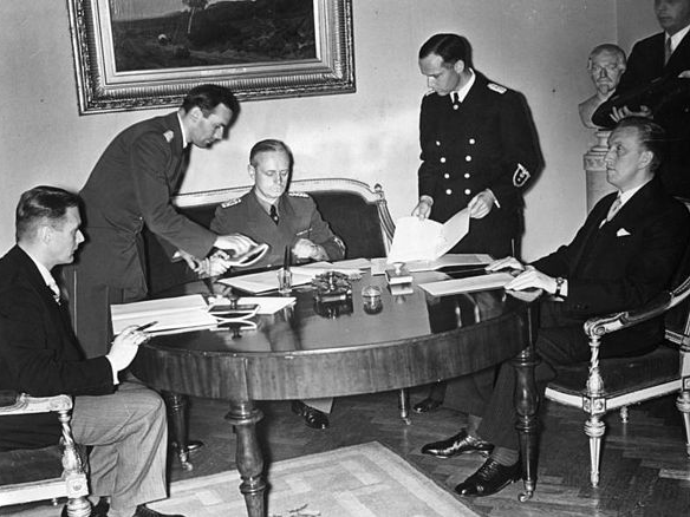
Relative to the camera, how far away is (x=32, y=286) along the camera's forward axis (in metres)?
3.14

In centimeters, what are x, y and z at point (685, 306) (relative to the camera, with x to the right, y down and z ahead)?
(157, 22, 407)

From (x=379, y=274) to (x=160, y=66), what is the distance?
6.85ft

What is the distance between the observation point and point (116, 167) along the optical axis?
423cm

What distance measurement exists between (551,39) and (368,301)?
3.44 m

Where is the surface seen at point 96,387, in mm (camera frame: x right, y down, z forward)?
(-874, 455, 3112)

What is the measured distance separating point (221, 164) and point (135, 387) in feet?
7.38

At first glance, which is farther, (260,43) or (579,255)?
(260,43)

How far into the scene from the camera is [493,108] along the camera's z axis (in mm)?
4788

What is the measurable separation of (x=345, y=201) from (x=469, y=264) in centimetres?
165

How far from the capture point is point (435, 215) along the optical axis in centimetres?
506

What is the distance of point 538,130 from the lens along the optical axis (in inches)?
246

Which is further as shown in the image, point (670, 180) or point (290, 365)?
point (670, 180)

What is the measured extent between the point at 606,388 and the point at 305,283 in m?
1.37

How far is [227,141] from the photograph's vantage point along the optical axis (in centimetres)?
545

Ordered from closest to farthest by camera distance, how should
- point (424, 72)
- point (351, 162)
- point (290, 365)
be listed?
point (290, 365)
point (424, 72)
point (351, 162)

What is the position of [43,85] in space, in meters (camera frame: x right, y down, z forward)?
(-1.70, -0.97, 4.98)

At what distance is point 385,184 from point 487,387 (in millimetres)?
2232

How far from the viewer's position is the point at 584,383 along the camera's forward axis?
383 cm

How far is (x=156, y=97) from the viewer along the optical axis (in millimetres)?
5193

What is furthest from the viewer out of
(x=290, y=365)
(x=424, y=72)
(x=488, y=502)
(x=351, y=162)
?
(x=351, y=162)

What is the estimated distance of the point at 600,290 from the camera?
12.2 ft

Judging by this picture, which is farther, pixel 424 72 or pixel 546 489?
pixel 424 72
